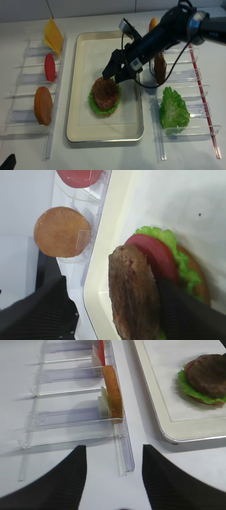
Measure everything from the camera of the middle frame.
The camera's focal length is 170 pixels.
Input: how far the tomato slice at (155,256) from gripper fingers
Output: 0.041 m.
